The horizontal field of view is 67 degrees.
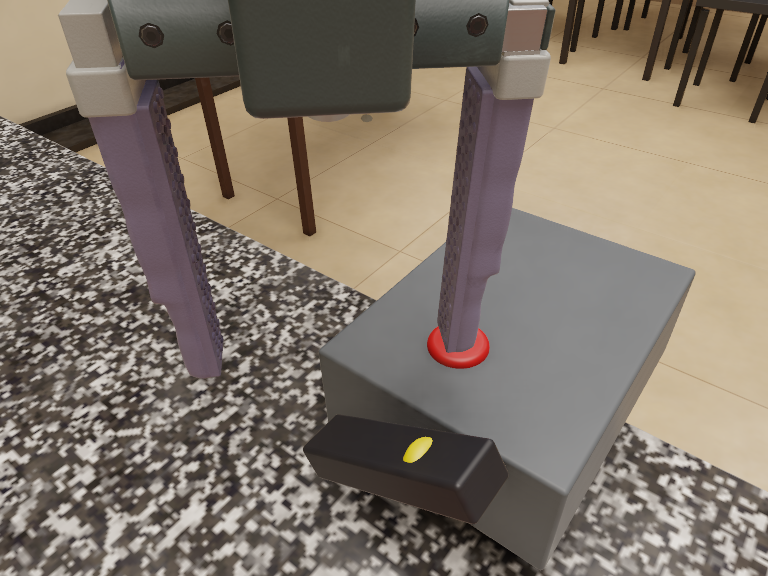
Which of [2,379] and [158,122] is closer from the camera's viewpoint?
[158,122]

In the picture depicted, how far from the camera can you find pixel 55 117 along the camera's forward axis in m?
2.720

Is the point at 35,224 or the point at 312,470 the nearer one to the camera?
the point at 312,470

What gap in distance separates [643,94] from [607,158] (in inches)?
31.23

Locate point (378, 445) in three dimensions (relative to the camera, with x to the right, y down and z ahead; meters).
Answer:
(-0.002, 0.055, 0.202)

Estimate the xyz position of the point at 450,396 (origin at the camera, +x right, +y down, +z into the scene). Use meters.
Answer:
(0.027, 0.045, 0.238)

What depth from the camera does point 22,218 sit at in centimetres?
51.5

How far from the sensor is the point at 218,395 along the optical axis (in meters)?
0.352

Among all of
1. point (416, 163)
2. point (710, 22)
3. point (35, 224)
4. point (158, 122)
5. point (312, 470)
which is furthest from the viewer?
point (710, 22)

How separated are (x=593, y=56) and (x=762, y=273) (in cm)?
209.5

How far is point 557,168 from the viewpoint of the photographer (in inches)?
94.37

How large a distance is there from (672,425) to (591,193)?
109.7 cm

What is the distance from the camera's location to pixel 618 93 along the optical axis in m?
2.999

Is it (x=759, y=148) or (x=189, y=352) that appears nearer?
(x=189, y=352)

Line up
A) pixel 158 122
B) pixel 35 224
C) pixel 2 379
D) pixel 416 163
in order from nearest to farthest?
1. pixel 158 122
2. pixel 2 379
3. pixel 35 224
4. pixel 416 163

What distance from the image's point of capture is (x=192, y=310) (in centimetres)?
18.0

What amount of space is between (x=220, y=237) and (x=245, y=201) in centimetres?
184.2

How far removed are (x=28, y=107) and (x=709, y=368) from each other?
2.920 m

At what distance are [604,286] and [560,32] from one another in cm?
406.1

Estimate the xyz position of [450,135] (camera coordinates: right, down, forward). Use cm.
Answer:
(30.6, -70.3, 266.5)

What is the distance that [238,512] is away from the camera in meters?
0.293

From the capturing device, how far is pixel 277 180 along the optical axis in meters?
2.380

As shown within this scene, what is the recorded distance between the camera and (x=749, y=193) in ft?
7.239
